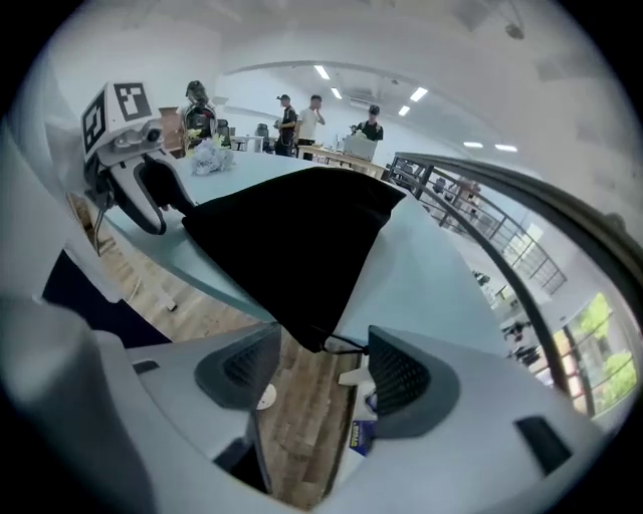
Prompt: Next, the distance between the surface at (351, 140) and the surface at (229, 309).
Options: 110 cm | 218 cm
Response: 218 cm

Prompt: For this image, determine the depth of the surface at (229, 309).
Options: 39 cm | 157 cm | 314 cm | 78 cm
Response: 78 cm

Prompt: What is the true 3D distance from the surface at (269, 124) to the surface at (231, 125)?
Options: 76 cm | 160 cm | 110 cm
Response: 160 cm

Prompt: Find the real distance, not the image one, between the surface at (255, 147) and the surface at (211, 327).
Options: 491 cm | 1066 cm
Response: 491 cm

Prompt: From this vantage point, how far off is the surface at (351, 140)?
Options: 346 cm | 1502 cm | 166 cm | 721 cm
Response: 166 cm

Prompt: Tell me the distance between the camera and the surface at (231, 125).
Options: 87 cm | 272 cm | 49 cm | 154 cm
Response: 272 cm

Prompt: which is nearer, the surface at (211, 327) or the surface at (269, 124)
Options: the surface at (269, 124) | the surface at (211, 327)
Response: the surface at (211, 327)

